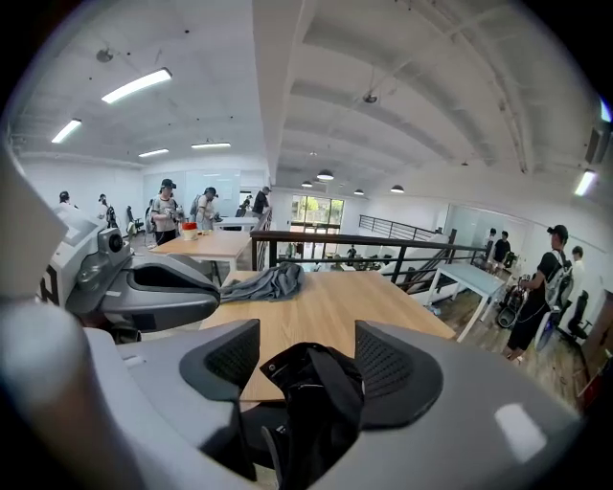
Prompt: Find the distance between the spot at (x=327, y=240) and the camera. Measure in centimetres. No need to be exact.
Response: 125

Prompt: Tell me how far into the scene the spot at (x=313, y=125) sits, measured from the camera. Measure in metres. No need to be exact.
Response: 3.58

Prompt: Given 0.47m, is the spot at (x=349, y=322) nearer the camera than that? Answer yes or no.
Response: no

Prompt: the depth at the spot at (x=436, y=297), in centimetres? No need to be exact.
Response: 199

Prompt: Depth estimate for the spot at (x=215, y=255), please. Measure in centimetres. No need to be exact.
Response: 122

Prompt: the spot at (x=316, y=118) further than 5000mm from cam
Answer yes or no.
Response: no

